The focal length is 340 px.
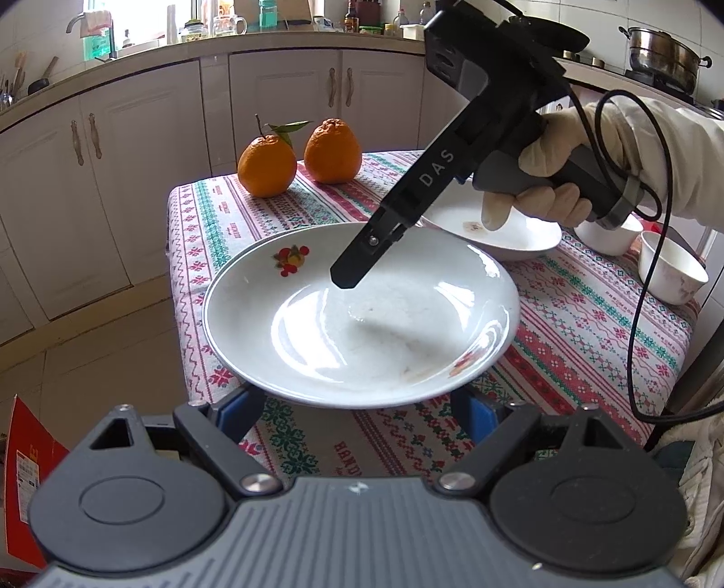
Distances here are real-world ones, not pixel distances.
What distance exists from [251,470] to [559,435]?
3.31 inches

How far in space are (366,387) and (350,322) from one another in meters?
0.044

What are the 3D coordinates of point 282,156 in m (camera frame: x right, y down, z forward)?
(-0.095, -0.185, 0.386)

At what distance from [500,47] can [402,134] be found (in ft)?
4.019

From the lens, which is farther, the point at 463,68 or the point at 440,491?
the point at 463,68

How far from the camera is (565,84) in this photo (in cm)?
12.1

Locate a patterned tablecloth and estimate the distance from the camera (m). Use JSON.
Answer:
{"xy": [588, 326], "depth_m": 0.247}

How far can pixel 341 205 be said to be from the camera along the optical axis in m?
0.397

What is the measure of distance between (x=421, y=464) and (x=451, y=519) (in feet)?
0.404

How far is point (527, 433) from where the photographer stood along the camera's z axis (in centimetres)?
7.6

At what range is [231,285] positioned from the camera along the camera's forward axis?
18.2cm

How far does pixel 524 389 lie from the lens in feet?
0.655

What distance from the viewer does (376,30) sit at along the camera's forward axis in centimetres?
114.4

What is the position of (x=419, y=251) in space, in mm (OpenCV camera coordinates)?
(41, -35, 222)

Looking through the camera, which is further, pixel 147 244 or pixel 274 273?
pixel 147 244

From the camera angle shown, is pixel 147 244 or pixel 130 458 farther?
pixel 147 244

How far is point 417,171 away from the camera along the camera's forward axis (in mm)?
144

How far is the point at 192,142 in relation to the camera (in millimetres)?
840
